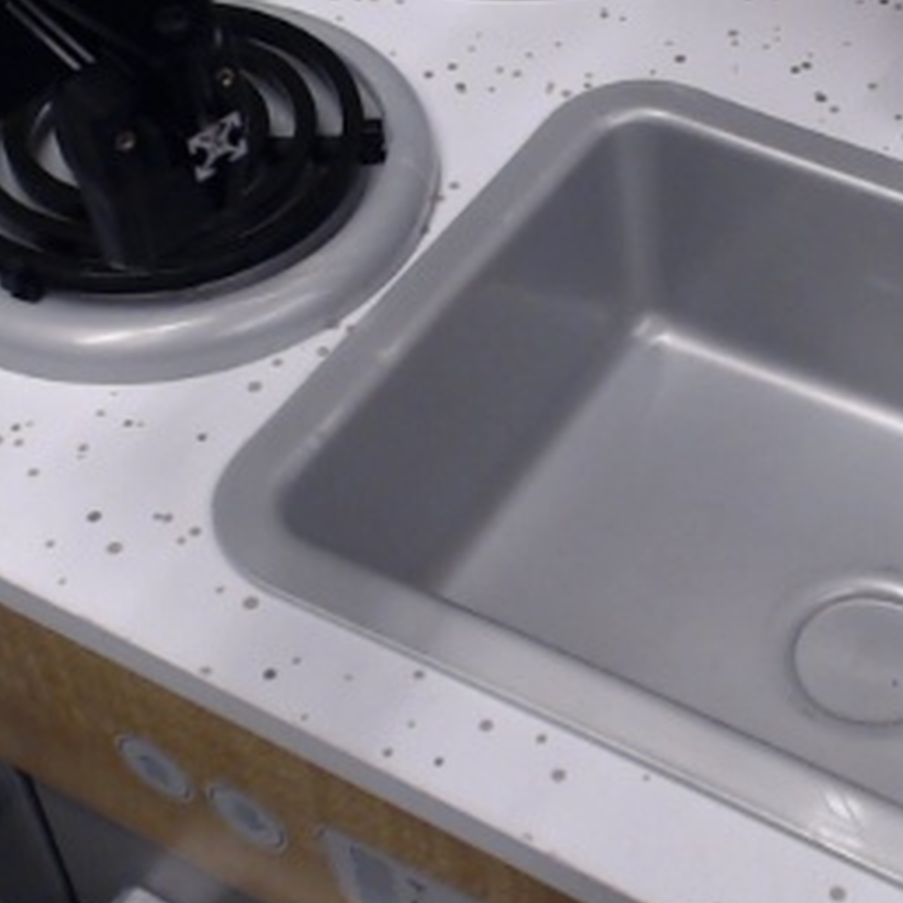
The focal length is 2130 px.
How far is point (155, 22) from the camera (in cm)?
33.0
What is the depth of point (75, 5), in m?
0.332
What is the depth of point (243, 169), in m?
0.375
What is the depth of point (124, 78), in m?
0.342
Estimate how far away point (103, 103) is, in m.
0.339
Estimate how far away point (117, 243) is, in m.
0.370
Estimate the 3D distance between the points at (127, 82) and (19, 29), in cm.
7.7
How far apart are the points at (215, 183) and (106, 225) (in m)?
0.022
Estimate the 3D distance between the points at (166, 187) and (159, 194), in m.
0.002
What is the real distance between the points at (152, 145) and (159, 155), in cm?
0.3
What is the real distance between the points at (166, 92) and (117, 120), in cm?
0.9
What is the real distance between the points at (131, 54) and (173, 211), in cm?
4.4
